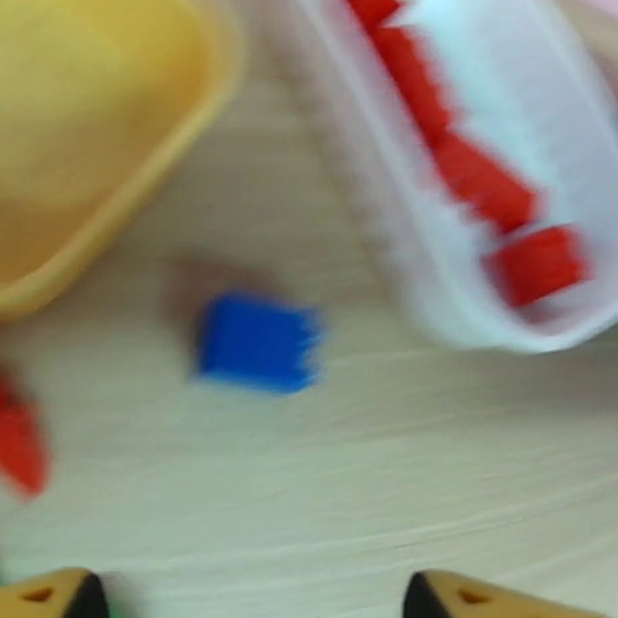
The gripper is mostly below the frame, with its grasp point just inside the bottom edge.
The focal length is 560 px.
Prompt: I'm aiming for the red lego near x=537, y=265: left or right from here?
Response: right

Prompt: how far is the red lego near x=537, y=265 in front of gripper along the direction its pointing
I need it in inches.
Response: 6.7 inches

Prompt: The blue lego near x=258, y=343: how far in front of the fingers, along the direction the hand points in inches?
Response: 4.9 inches

